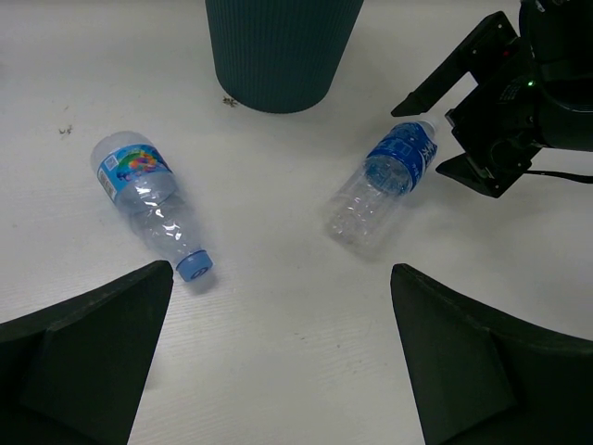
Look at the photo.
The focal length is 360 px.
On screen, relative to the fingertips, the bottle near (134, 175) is higher.
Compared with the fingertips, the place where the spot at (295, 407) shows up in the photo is lower.
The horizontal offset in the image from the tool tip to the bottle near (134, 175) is 14cm to the left.
